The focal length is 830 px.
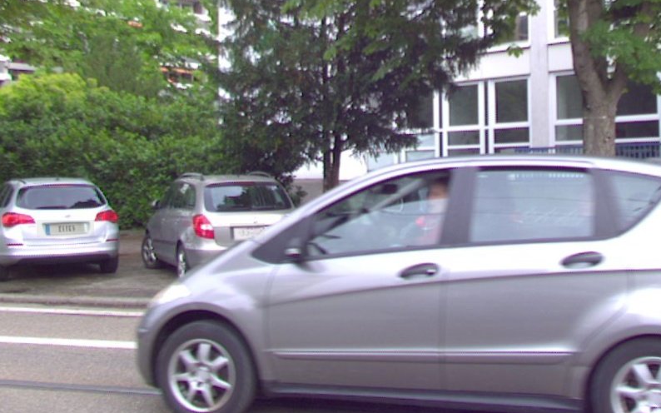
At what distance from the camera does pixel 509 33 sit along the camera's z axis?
627 inches

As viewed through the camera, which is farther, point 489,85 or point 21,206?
point 489,85

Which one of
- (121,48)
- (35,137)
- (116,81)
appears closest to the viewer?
(35,137)

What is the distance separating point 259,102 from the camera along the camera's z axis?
1662cm

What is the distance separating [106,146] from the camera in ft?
63.2

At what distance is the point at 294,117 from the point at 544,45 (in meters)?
9.50

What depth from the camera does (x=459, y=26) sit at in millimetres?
14630

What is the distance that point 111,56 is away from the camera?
140 ft

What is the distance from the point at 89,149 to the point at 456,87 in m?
8.69

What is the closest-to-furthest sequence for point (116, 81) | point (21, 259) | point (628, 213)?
point (628, 213) < point (21, 259) < point (116, 81)

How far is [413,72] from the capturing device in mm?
14713

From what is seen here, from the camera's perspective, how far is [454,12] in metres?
16.6

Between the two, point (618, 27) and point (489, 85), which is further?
point (489, 85)

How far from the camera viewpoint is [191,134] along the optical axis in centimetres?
2190

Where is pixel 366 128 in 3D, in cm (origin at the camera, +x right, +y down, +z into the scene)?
(77, -160, 1730)

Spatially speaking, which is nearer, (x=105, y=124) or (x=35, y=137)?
(x=35, y=137)

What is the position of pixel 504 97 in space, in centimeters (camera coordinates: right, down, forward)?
(597, -364, 2783)

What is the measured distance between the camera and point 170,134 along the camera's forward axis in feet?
71.6

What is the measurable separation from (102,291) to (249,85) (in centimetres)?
682

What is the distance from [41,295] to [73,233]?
4.65 ft

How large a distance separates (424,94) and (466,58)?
1.15m

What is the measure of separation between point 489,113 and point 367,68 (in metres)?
9.38

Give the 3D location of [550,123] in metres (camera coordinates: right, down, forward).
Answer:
(6.16, -2.26, 22.67)
